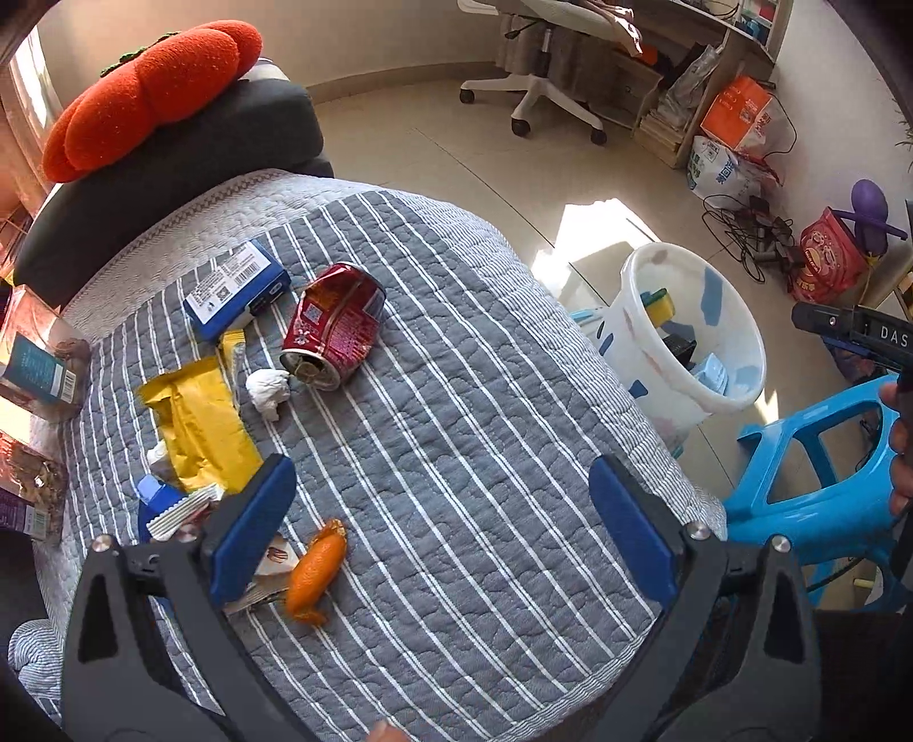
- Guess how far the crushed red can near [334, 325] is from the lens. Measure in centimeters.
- approximately 24.4 cm
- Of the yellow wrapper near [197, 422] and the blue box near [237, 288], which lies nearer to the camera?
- the yellow wrapper
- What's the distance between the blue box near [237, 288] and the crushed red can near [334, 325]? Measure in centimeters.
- approximately 10.5 cm
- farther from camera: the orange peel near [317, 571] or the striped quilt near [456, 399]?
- the striped quilt
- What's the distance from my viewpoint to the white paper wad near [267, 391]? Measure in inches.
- approximately 9.0 in
